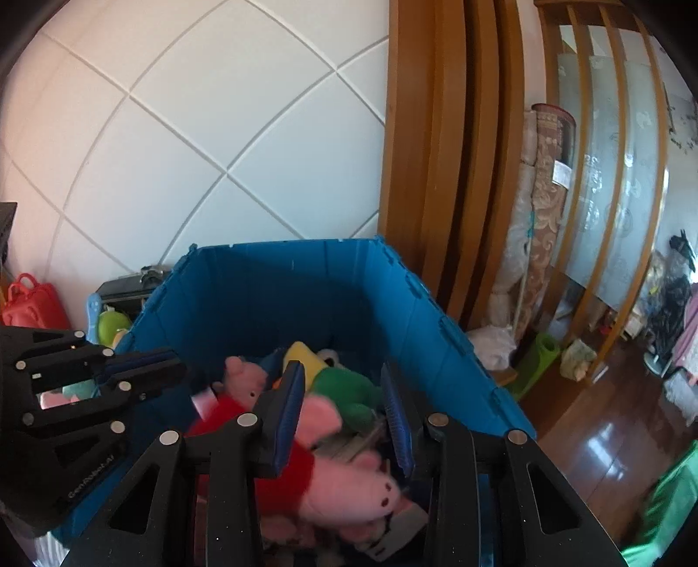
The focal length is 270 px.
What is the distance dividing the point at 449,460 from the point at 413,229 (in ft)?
2.52

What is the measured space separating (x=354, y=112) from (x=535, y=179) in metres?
0.72

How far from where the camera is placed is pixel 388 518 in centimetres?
23.4

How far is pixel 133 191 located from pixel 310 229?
1.814 feet

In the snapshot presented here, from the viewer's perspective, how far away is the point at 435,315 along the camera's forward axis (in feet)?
1.05

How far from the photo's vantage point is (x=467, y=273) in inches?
33.76

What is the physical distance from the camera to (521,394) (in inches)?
42.35

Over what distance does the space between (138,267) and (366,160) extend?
2.505ft

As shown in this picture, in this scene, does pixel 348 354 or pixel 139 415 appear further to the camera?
pixel 348 354

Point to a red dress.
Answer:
[284,476]

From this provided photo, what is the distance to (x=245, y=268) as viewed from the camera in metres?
0.54

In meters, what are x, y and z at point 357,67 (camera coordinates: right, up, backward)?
(0.036, 0.654, -0.557)

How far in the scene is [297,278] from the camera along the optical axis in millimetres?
573

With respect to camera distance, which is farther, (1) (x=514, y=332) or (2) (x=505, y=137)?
(1) (x=514, y=332)

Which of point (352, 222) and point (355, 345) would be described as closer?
point (355, 345)

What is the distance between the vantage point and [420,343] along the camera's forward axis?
0.35 m

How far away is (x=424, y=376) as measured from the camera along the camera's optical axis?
336 mm

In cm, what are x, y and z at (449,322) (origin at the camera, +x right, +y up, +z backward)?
(12.3, -2.9, -30.1)
